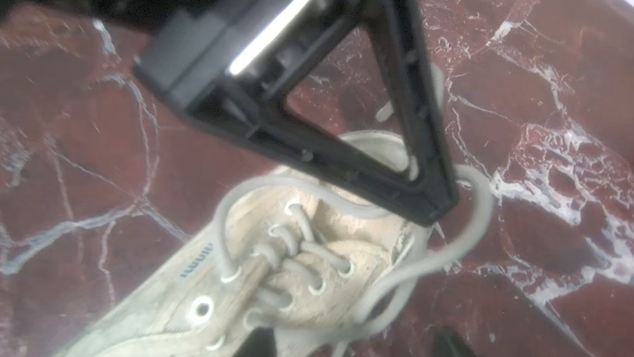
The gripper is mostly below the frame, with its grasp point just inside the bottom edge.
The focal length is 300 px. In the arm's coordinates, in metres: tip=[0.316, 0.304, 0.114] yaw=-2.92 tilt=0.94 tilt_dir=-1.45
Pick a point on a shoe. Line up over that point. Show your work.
Shoe: at (297, 258)
Going straight down, the gripper lands at: (336, 338)
Offset right in the image ~ -0.020 m
Offset up in the image ~ 0.032 m
Image right, in the arm's axes = (cos(yaw), sin(yaw)) = (cos(-2.92), sin(-2.92)) = (-0.976, -0.220)
Image up, in the arm's axes = (-sin(yaw), cos(yaw)) = (0.220, -0.976)
Move = offset right * image right + offset up * image up = -0.020 * (-0.976, -0.220) + 0.032 * (0.220, -0.976) = (0.027, -0.027) m
Goal = tip + move = (0.316, 0.304) + (0.027, -0.027) = (0.343, 0.277) m
Length of the move = sqrt(0.027**2 + (-0.027)**2) = 0.038 m
Already lined up (within 0.02 m)? 0.038 >= 0.02, so no
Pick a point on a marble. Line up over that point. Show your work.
Marble: at (599, 301)
Going straight down, the gripper lands at: (336, 338)
Offset right in the image ~ 0.186 m
Offset up in the image ~ 0.022 m
Image right, in the arm's axes = (cos(yaw), sin(yaw)) = (cos(-2.92), sin(-2.92)) = (-0.976, -0.220)
Image up, in the arm's axes = (-sin(yaw), cos(yaw)) = (0.220, -0.976)
Move = offset right * image right + offset up * image up = 0.186 * (-0.976, -0.220) + 0.022 * (0.220, -0.976) = (-0.177, -0.062) m
Goal = tip + move = (0.316, 0.304) + (-0.177, -0.062) = (0.139, 0.242) m
Length of the move = sqrt((-0.177)**2 + (-0.062)**2) = 0.188 m
Already lined up (within 0.02 m)? 0.188 >= 0.02, so no
